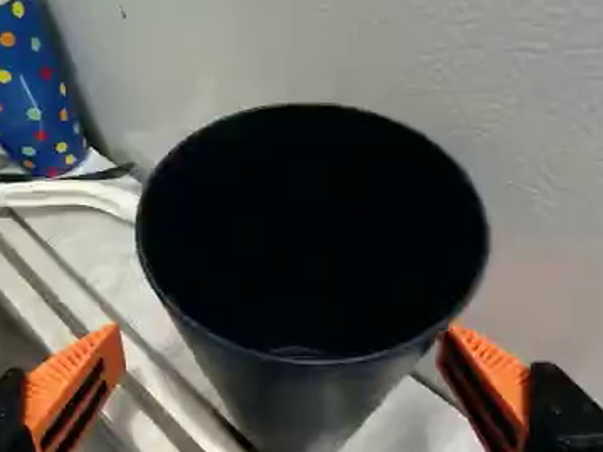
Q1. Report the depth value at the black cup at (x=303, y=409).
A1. 10.3 centimetres from the camera.

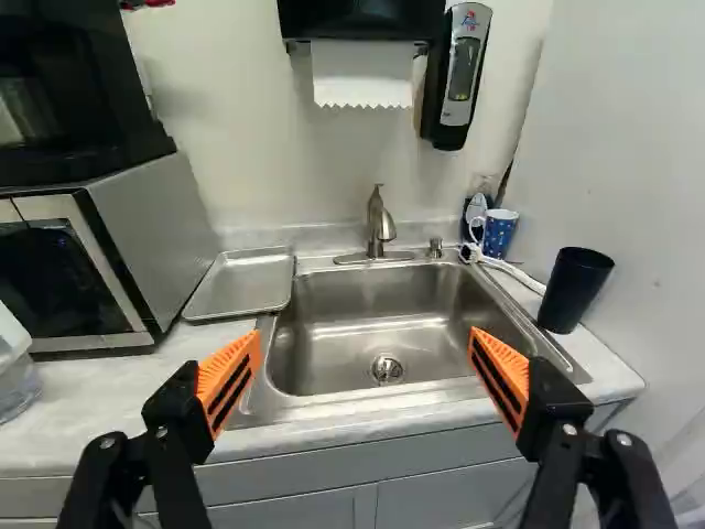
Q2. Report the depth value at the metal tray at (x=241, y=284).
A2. 71.1 centimetres from the camera.

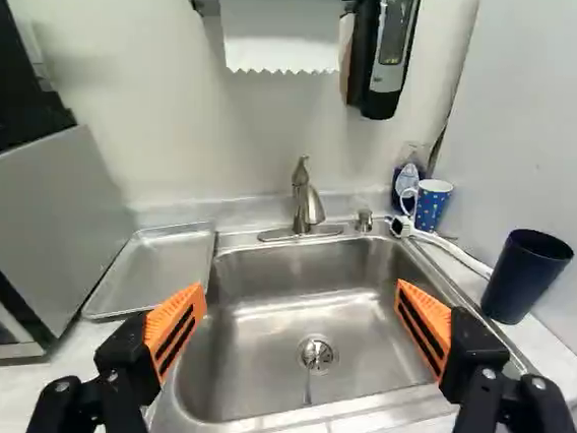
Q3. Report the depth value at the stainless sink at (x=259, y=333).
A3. 66.3 centimetres from the camera.

